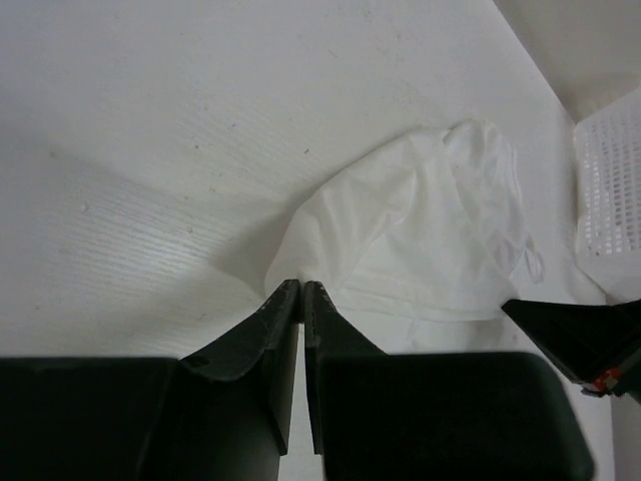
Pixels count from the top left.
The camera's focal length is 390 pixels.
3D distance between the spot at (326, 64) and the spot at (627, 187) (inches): 21.3
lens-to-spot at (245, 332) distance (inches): 3.7
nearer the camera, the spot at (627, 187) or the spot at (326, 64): spot at (326, 64)
